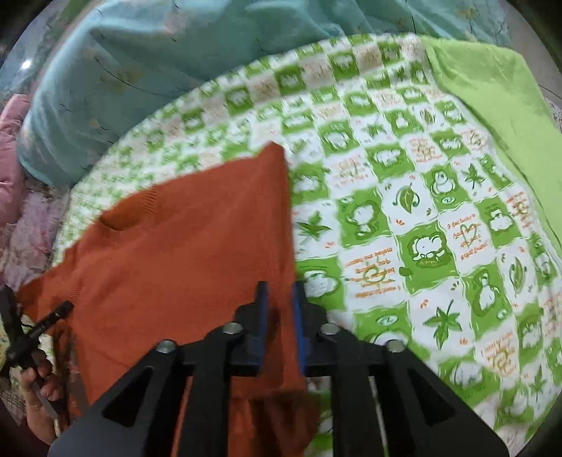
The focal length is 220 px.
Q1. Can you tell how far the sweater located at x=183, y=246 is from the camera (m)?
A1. About 0.199 metres

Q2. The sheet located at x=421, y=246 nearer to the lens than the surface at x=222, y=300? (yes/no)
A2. Yes

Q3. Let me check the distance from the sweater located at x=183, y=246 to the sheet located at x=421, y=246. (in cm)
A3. About 20.6 centimetres

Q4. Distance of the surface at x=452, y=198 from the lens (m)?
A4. About 0.132 metres

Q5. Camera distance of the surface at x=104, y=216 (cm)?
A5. About 25.7 centimetres

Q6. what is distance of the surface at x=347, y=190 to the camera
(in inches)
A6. About 6.8 inches

